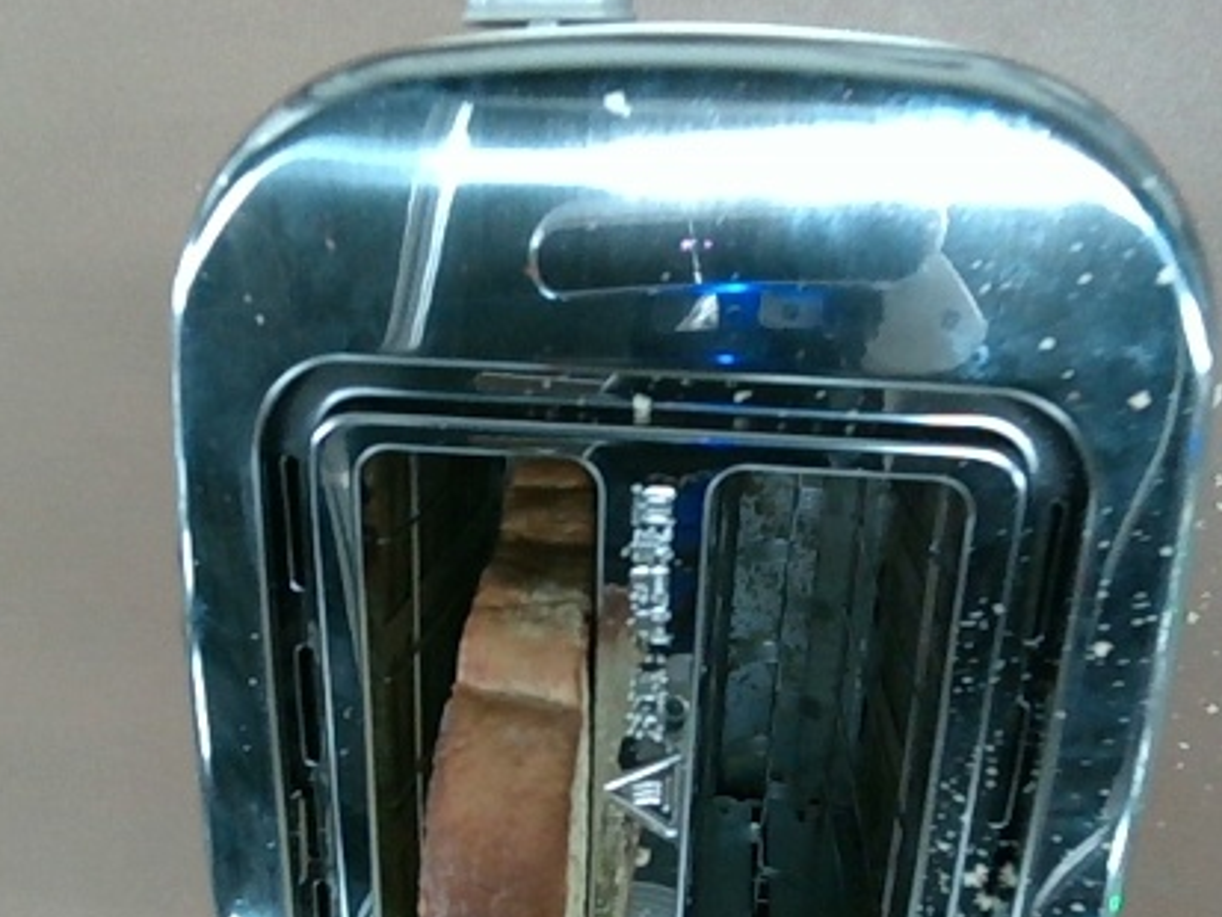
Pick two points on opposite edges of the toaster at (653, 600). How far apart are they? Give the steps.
Actual size ≈ 14.7 cm
Edge pixels: (184, 534), (1168, 674)
Apparent size = √((1168 - 184)² + (674 - 534)²) = 994 px
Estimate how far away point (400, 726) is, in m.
0.19
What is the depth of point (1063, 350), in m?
0.15
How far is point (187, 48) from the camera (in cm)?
32.1
